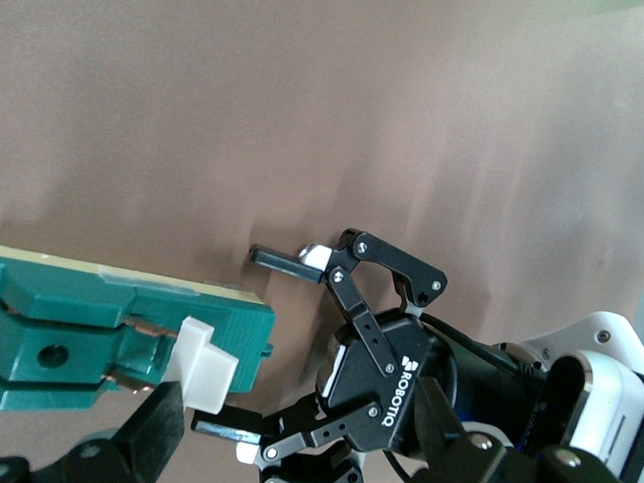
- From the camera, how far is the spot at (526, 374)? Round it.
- 21 cm.
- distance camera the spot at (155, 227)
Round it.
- About 18 cm.
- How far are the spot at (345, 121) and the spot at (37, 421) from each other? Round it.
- About 21 cm, straight-line.
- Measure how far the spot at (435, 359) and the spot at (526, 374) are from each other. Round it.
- 5 cm or so.
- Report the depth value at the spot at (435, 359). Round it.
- Depth: 21 cm.
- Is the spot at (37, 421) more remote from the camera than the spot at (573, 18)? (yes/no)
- no
